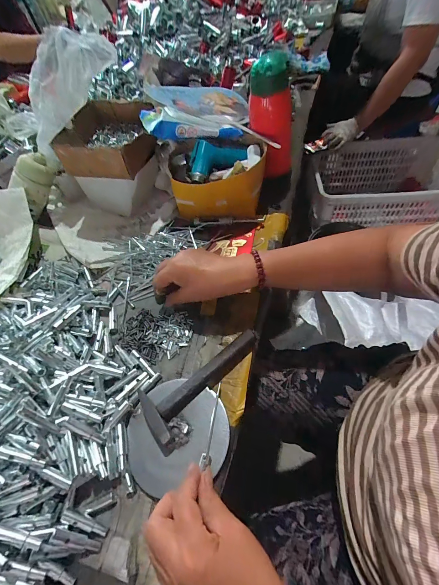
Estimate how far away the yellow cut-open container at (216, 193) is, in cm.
51.9
